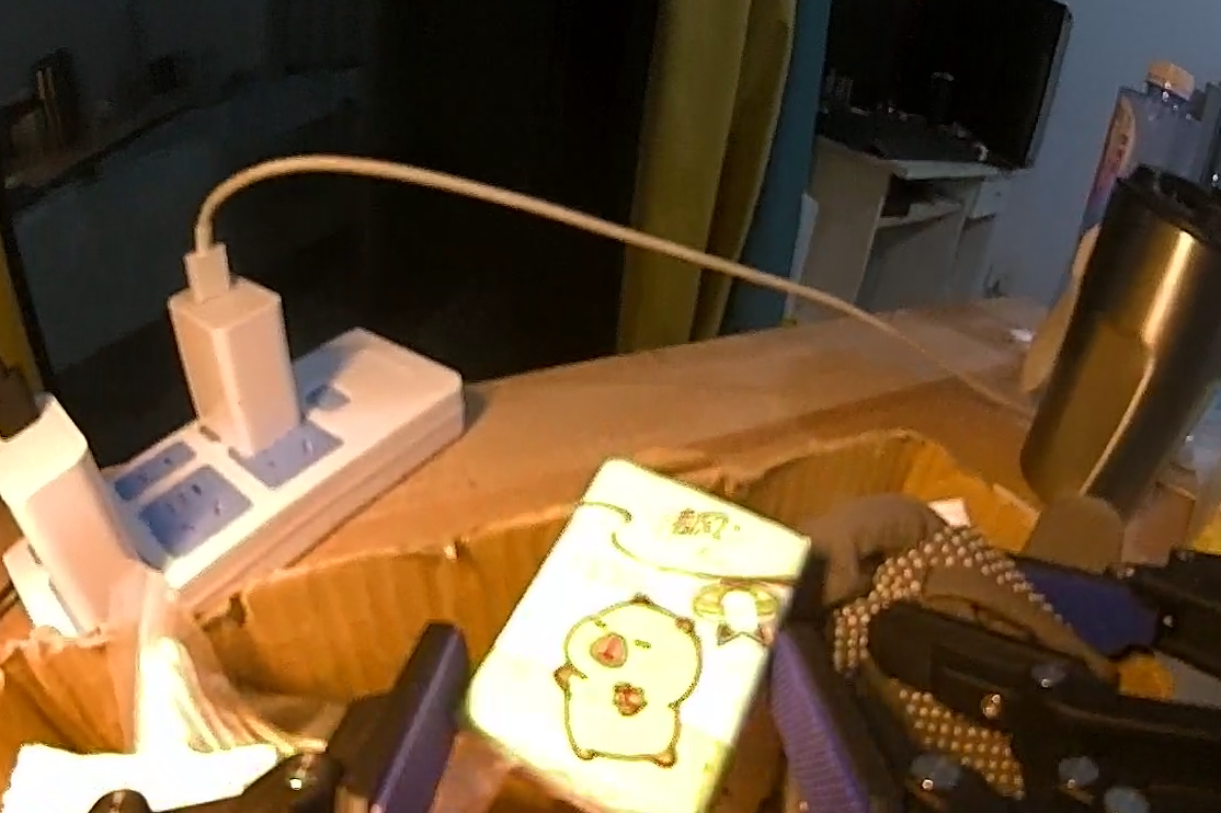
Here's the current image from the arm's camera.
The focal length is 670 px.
Tearing strips off a print of this image starting at its top, which of the white power strip located at (212, 519) or the tissue pack located at (619, 677) is torn away first? Answer: The white power strip
If you stood opposite the camera facing the lens, which side is the white power strip located at (212, 519) on, left or right? Answer: Right
If pixel size alone were used to judge real size, would that method underestimate or overestimate the white power strip located at (212, 519) relative to the tissue pack located at (619, 677)? Answer: Underestimate
If I poke the white power strip located at (212, 519) on its right side, will it slide toward the centre of the photo? Answer: No
